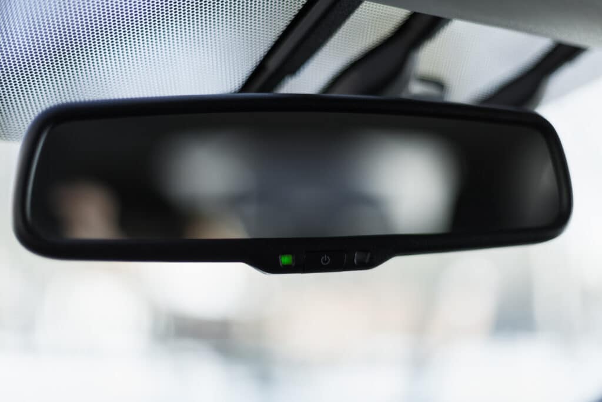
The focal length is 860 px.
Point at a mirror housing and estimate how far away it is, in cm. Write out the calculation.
Location: (287, 246)
Endpoints: (18, 186), (570, 186)
Size in pixels = 570 - 18 = 552 px
Actual size ~ 25.0 cm
Depth = focal length * actual size / size in pixels = 860 * 25.0 / 552 = 38.9 cm
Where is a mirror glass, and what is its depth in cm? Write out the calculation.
Location: (291, 177)
Endpoints: (34, 177), (555, 173)
Size in pixels = sqrt((555 - 34)**2 + (177 - 173)**2) = 521 px
Actual size ~ 24.5 cm
Depth = focal length * actual size / size in pixels = 860 * 24.5 / 521 = 40.4 cm
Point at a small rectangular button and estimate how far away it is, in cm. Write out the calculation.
Location: (324, 261)
Endpoints: (305, 262), (346, 258)
Size in pixels = sqrt((346 - 305)**2 + (262 - 258)**2) = 41 px
Actual size ~ 1.8 cm
Depth = focal length * actual size / size in pixels = 860 * 1.8 / 41 = 37.8 cm
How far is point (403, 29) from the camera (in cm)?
50.9
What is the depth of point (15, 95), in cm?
46.3
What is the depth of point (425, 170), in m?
0.433
